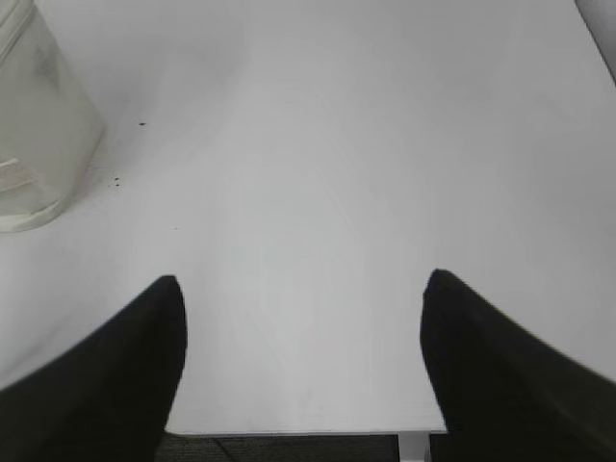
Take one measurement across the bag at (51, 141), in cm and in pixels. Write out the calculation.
True size ~ 14.4 cm
Edges: (51, 33), (51, 219)
Size in the image = 219 - 33 = 186 px
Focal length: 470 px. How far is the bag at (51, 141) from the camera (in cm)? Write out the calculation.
Depth = focal length * true size / size in the image = 470 * 14.4 / 186 = 36.4 cm
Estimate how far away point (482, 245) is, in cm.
36.5
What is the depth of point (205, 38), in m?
0.501
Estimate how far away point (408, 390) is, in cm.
31.4
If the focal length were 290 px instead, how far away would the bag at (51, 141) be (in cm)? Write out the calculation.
Depth = focal length * true size / size in the image = 290 * 14.4 / 186 = 22.5 cm
